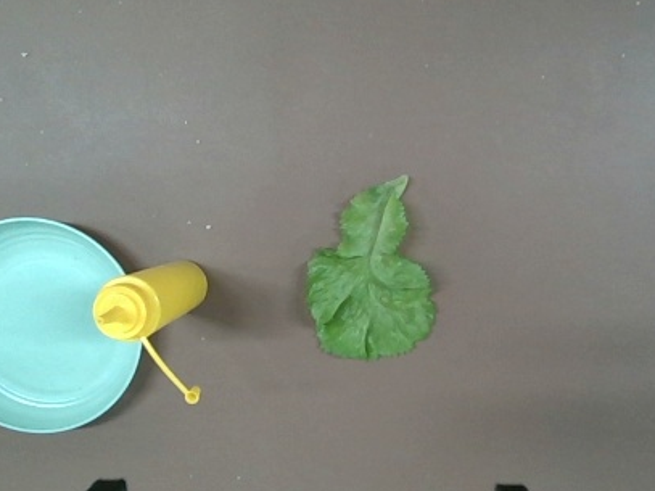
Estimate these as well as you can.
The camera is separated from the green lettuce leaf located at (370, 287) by 56 centimetres.
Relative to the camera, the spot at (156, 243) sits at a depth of 58 centimetres.
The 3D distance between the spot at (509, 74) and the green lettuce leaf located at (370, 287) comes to 22 centimetres.
